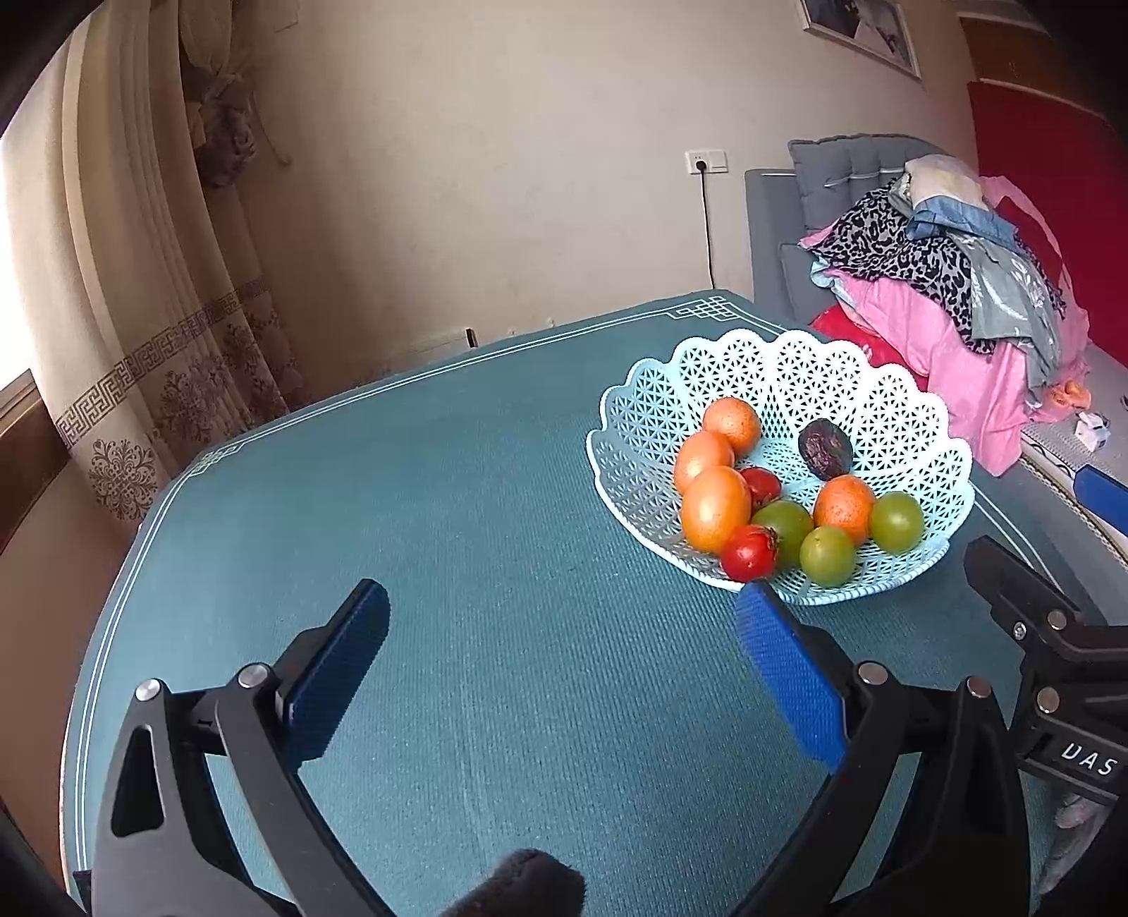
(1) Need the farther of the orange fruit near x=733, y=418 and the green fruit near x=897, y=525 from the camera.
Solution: orange fruit
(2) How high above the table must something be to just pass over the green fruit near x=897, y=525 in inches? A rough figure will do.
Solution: 2
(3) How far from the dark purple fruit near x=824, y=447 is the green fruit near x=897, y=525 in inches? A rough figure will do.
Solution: 3
